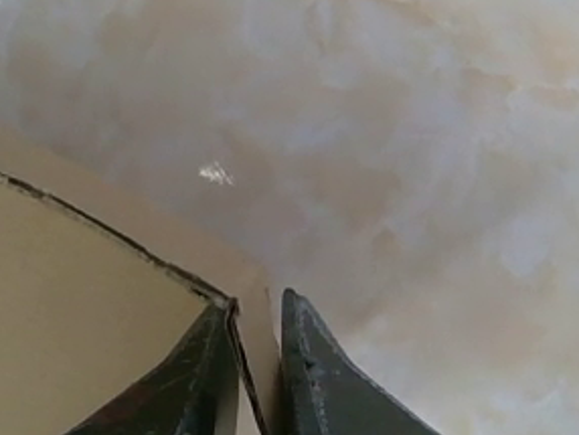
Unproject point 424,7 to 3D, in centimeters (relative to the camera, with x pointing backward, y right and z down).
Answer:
(-27.1, 4.6, -7.2)

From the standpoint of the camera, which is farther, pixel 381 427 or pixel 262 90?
pixel 262 90

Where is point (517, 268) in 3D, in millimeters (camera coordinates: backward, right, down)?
(-270, 77, 17)

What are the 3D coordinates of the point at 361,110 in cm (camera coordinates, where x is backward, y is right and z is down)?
(-27.2, 2.5, -3.7)

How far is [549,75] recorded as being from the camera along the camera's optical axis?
27.0cm

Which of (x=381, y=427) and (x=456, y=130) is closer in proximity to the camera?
(x=381, y=427)

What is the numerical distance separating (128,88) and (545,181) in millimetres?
147

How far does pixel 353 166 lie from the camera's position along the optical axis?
27.2cm

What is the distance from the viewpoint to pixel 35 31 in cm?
27.6

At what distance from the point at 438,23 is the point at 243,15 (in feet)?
0.219

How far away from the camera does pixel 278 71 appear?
0.273 meters

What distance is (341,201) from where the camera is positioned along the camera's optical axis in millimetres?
272

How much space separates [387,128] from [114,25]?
0.333ft

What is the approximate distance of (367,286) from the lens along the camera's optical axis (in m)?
0.272

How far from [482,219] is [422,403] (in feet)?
0.217

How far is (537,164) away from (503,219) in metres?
0.022

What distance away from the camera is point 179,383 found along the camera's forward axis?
10.0cm

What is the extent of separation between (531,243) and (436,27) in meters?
0.081

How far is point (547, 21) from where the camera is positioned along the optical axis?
0.269 meters

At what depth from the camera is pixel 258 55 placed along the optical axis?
273 millimetres
